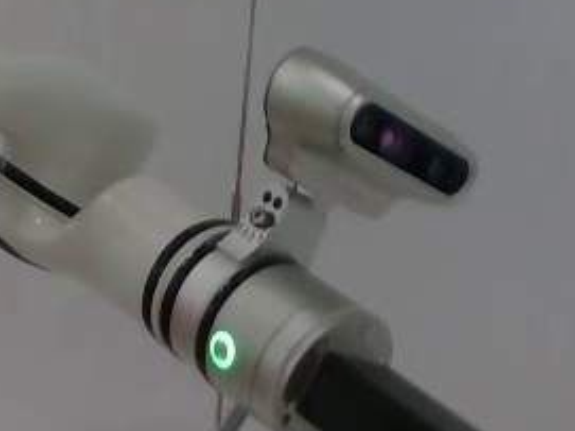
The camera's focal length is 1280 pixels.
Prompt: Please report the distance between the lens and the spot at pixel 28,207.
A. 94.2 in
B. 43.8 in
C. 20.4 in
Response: C

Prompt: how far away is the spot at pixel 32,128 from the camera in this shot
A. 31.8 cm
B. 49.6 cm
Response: B

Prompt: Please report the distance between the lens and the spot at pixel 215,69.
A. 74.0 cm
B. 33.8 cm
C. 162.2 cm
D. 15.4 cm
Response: A

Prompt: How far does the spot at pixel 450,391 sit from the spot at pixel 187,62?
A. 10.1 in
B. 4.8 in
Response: A

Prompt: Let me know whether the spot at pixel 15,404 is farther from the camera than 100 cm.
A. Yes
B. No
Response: B

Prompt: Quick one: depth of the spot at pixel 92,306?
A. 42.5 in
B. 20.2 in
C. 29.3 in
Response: C

